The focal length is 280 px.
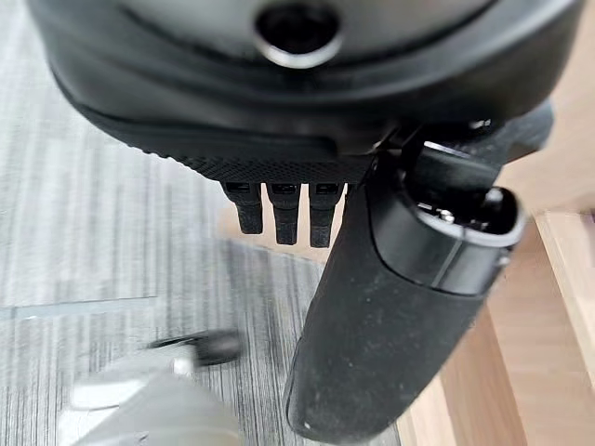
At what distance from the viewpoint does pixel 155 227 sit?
25.20 inches

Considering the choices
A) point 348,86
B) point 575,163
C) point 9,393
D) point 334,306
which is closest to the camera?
point 348,86

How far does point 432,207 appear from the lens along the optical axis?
62mm

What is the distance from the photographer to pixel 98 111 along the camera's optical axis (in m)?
0.06

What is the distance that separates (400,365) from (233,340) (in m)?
0.62

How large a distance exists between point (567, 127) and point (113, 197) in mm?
767

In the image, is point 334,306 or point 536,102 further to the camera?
point 334,306

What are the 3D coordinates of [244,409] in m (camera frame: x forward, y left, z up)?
(0.595, 0.139, -0.363)

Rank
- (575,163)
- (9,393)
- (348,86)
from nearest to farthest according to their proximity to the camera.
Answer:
1. (348,86)
2. (575,163)
3. (9,393)

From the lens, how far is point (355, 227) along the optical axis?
2.55 inches

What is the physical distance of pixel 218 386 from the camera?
0.59 metres

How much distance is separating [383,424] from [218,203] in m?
0.68

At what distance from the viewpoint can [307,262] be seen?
74.1cm

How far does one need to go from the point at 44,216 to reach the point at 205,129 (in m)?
0.73

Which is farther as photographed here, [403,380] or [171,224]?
[171,224]

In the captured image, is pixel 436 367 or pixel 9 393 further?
pixel 9 393

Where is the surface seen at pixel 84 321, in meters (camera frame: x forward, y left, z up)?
(0.542, 0.431, -0.166)

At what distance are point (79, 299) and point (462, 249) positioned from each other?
699 mm

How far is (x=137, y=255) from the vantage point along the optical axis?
1.999 feet

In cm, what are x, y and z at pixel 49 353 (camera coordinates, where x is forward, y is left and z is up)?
(50.8, 46.8, -21.3)

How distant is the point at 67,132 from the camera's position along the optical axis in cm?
63.3

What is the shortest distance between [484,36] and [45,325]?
724 millimetres

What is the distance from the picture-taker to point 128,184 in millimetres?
647
